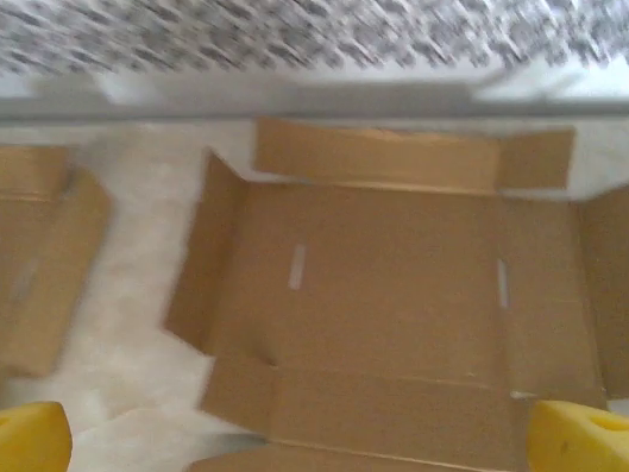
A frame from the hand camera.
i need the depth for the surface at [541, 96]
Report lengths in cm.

41.5 centimetres

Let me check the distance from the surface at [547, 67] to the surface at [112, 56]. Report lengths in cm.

37.0 centimetres

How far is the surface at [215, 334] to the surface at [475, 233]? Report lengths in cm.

20.4 centimetres

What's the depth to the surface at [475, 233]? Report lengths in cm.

35.3 centimetres

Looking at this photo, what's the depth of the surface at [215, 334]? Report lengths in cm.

32.5 centimetres

